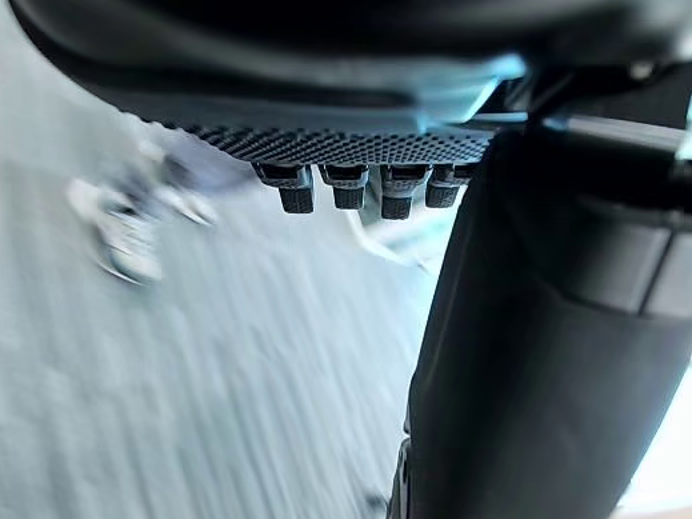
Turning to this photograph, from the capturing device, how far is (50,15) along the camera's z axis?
4.9cm

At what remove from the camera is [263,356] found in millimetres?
1203

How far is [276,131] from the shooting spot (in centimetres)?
6.8

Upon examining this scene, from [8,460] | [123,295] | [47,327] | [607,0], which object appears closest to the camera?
[607,0]

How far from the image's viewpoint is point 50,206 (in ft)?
2.755

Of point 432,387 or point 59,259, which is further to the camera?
point 59,259

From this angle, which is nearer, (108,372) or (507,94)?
(507,94)

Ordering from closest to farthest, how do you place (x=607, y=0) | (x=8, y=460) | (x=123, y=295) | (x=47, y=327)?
1. (x=607, y=0)
2. (x=8, y=460)
3. (x=47, y=327)
4. (x=123, y=295)

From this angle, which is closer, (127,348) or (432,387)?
(432,387)

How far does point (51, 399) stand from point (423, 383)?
825mm

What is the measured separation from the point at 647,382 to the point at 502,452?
0.020 meters

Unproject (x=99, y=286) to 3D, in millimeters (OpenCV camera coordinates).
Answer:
(-508, 56, 851)

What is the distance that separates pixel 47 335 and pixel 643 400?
0.886m

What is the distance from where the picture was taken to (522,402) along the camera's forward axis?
0.047 metres

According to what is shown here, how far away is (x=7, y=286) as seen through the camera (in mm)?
703

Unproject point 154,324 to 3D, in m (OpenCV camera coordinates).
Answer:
(-0.434, 0.149, 0.924)

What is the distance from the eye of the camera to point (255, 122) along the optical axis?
63 mm

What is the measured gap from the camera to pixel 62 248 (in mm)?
821

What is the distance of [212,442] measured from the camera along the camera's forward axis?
36.39 inches

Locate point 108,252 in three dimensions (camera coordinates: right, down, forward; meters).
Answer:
(-0.520, -0.014, 0.907)

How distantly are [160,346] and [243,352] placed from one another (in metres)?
0.268

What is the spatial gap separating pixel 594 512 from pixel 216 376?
1.065 metres

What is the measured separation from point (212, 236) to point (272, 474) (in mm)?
703
